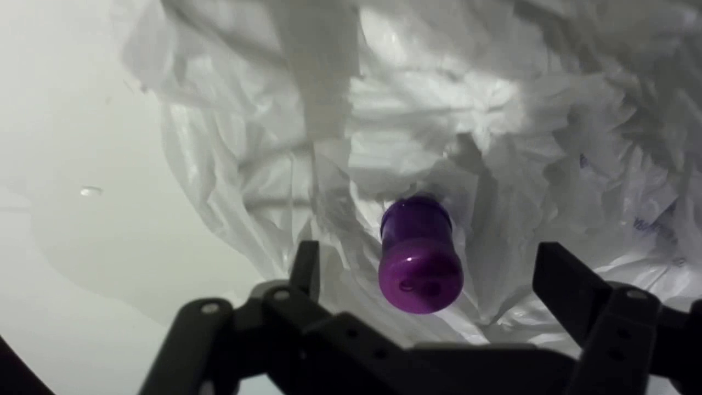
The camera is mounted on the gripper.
| the purple cup at (420, 272) measured width (centimetres) | 4.0 |
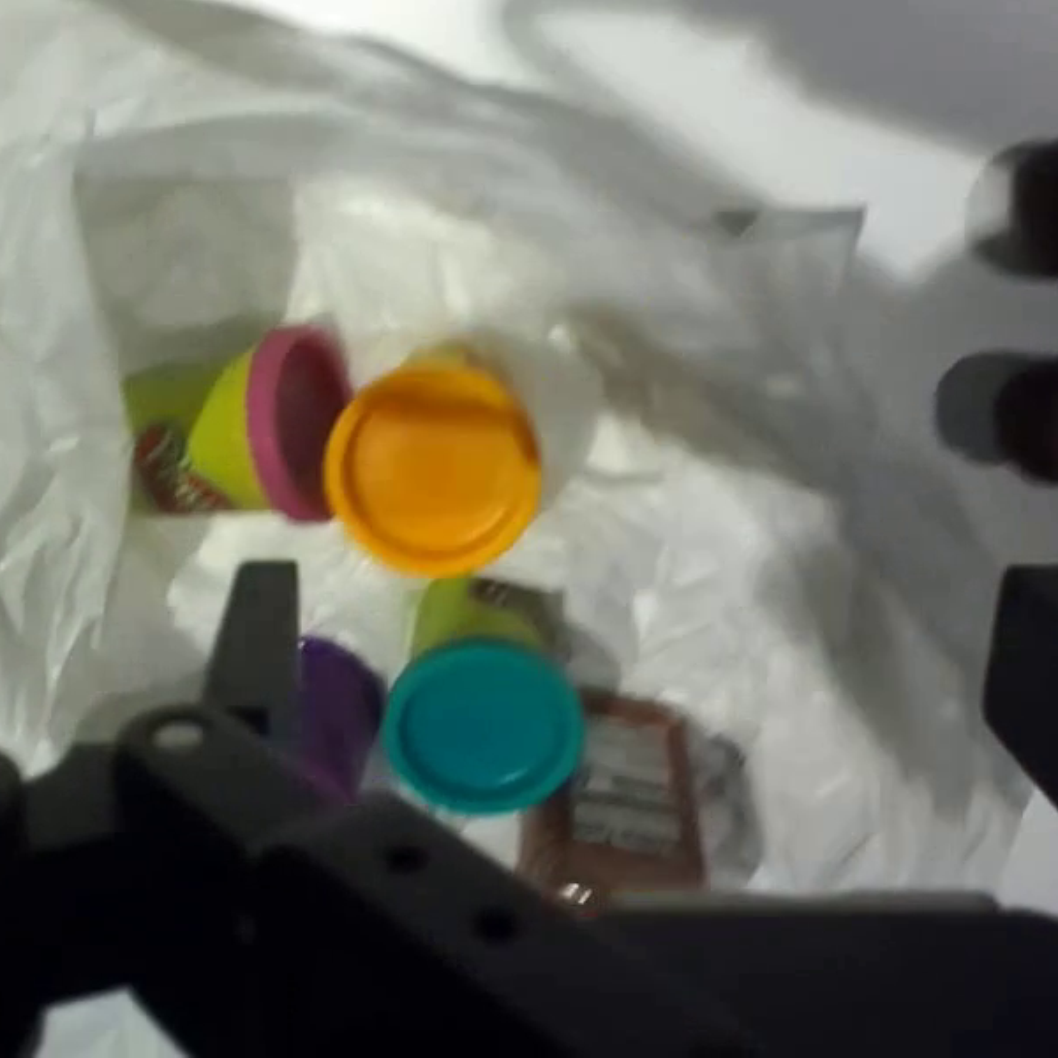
| the teal lid at (482, 716) measured width (centimetres) | 5.1 |
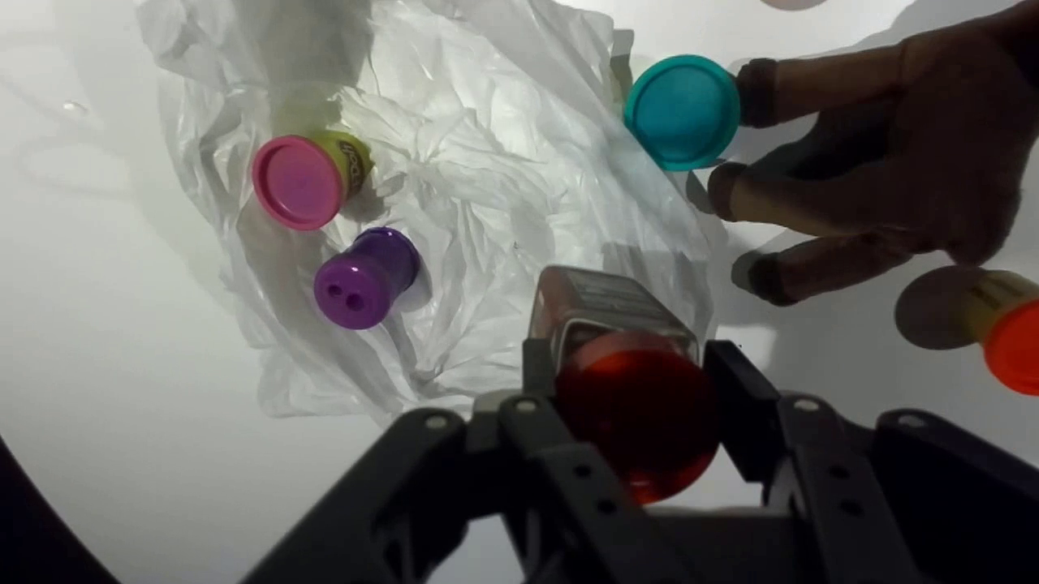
| the purple shaker at (366, 276) measured width (centimetres) | 3.9 |
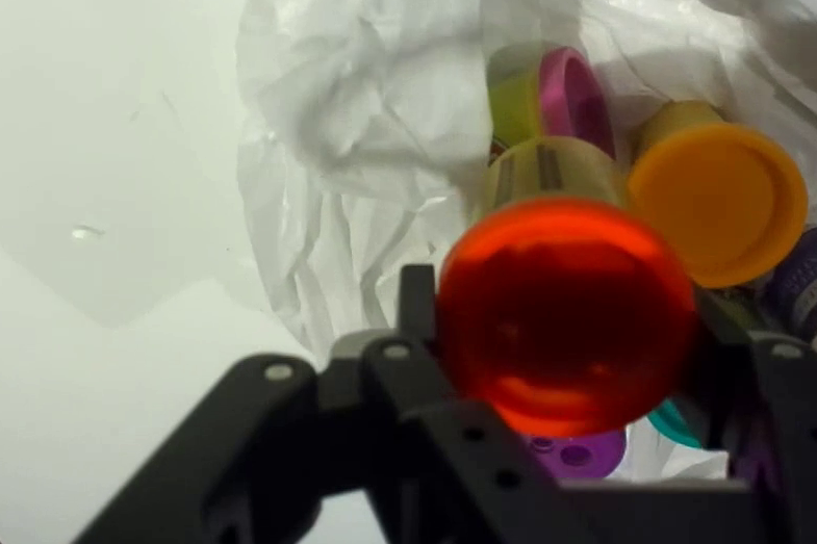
| the red lid at (565, 289) measured width (centimetres) | 4.8 |
